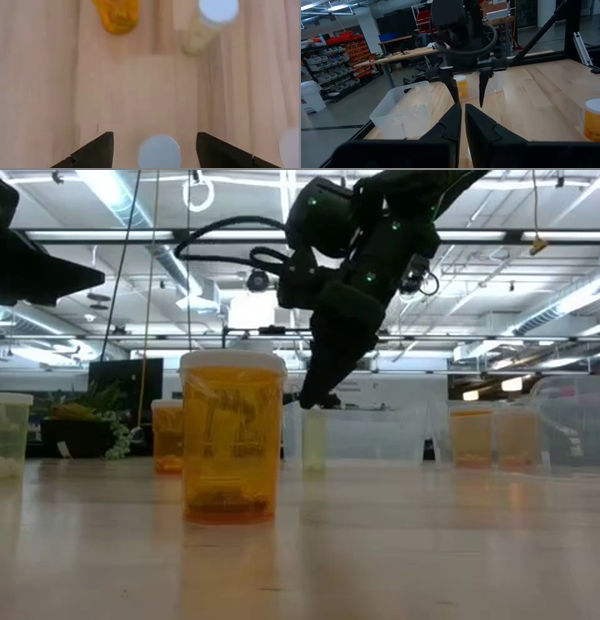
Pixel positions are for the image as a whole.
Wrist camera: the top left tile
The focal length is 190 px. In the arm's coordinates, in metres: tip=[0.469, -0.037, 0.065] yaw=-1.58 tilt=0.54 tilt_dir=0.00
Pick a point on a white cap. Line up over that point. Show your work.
White cap: pixel (159, 158)
Spot straight below the gripper: (157, 139)
Offset right in the picture ≈ 0.001 m
Offset up in the picture ≈ -0.011 m
Picture right, in the arm's axes = (cos(yaw), sin(yaw)) = (cos(-1.58), sin(-1.58)) = (-0.009, -1.000)
Picture up, in the arm's axes = (-sin(yaw), cos(yaw)) = (1.000, -0.009)
Move = offset right × picture right + offset up × picture up = 0.001 × (-0.009, -1.000) + (-0.011) × (1.000, -0.009) = (-0.011, -0.001) m
Goal = tip + move = (0.469, -0.037) + (-0.011, -0.001) = (0.458, -0.038) m
Length of the move = √((-0.011)² + (-0.001)²) = 0.011 m
Lined up before the move (within 0.02 m)? 0.011 < 0.02, so yes
